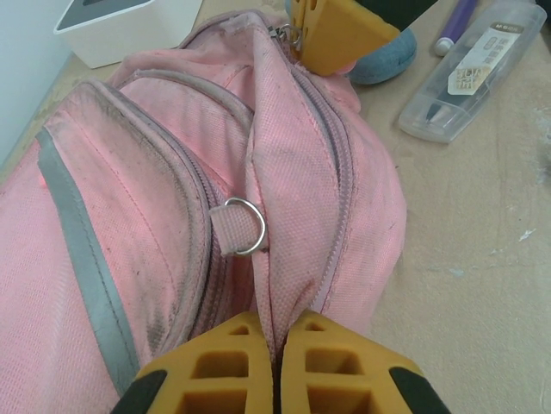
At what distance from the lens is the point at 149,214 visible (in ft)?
0.438

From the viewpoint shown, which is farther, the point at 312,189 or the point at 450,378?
the point at 450,378

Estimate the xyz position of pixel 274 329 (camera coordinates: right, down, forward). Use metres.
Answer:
(0.001, 0.029, 0.078)

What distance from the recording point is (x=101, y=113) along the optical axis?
0.531 feet

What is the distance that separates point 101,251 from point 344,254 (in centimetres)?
9.5

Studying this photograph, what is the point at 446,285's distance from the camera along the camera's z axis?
195 millimetres

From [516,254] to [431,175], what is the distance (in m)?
0.069

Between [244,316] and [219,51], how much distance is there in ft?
0.508

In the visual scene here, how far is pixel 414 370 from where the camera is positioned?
0.207ft

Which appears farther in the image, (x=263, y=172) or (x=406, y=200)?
(x=406, y=200)

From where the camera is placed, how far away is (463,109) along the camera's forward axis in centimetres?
22.8

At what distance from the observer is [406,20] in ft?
0.429

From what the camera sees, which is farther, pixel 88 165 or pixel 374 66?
pixel 374 66

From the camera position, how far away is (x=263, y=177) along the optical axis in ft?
0.285

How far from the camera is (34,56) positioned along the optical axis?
53.5 cm

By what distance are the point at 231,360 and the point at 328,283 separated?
1.43 inches

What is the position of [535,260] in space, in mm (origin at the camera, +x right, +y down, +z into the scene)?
(147, 31, 185)
